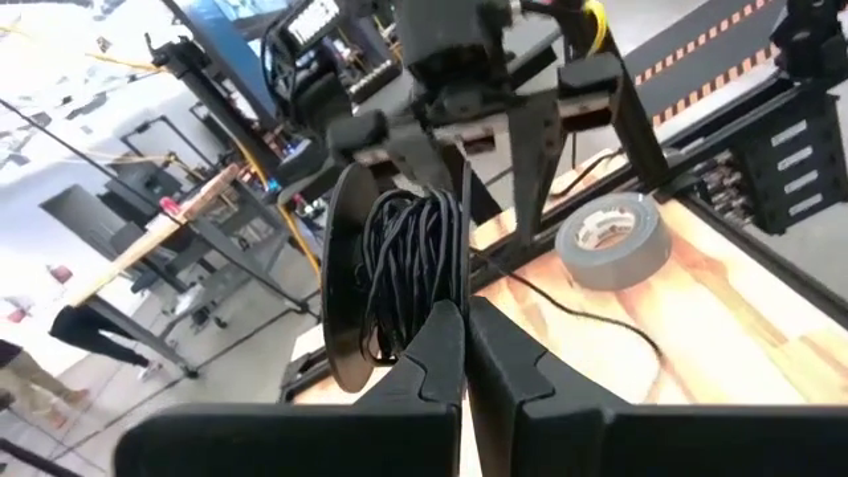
Report the vector from the camera to the grey tape roll as three numbers in cm, with axes x right, y down, z forward.
Answer: [23.7, -0.4, 54.4]
Give three numbers, x, y, z, in cm: the position of the black round spool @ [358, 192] relative to the camera, with axes x right, y down, z forward.
Answer: [-2.2, -1.6, 13.5]
